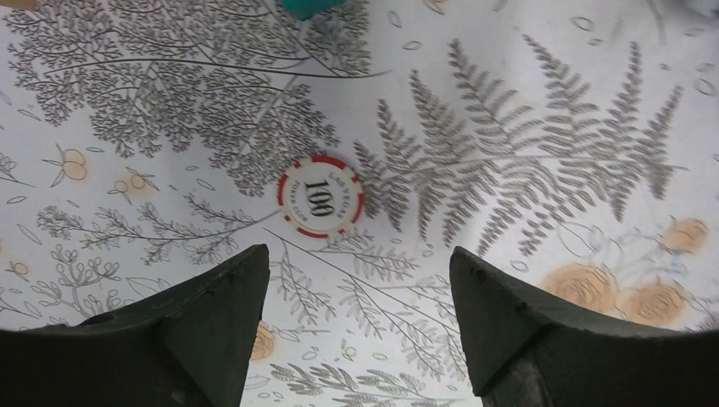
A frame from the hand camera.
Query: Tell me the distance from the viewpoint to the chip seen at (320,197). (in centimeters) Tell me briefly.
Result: The camera is 17.2 cm from the chip seen at (320,197).
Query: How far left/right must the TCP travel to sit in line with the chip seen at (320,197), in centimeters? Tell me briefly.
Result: Close to 1.7 cm to the left.
